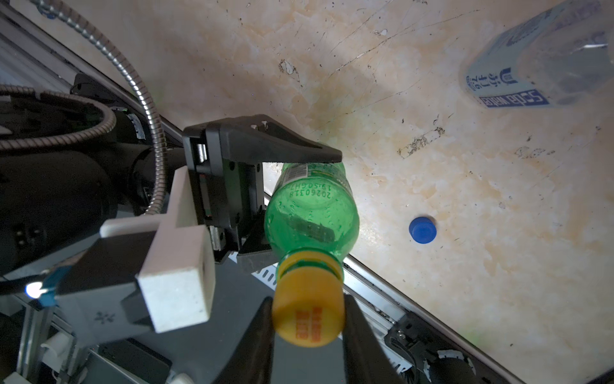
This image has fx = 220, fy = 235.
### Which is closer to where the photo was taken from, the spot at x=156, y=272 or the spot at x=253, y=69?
spot at x=156, y=272

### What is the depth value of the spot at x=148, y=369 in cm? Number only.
48.1

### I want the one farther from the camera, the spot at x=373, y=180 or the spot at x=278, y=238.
spot at x=373, y=180

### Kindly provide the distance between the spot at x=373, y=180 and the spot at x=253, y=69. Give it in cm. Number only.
21.3

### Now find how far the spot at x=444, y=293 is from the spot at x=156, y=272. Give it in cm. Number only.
37.2

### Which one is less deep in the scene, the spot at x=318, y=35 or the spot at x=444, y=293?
spot at x=318, y=35

